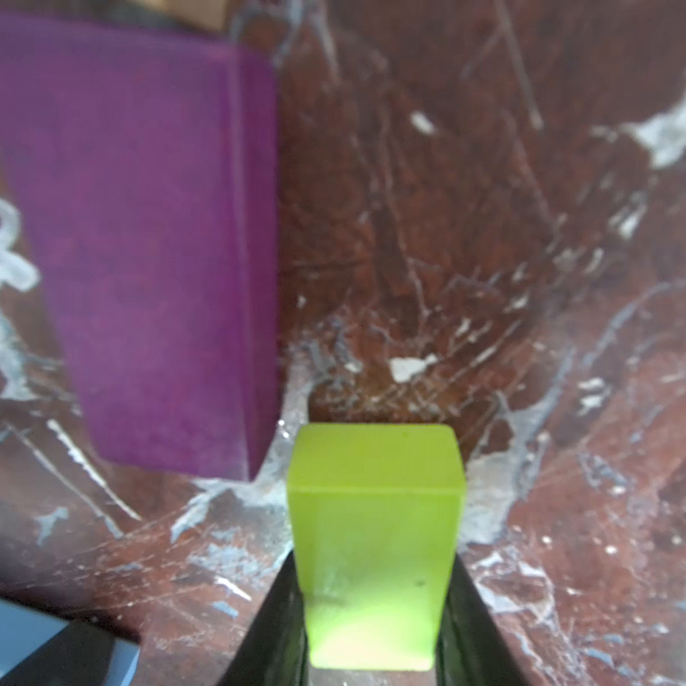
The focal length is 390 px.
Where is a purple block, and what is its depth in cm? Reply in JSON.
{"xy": [132, 120], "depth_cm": 4.1}
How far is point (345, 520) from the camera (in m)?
0.065
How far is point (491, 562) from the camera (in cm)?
9.5
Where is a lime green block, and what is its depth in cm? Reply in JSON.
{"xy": [377, 484], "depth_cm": 6.2}
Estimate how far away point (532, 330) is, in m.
0.065
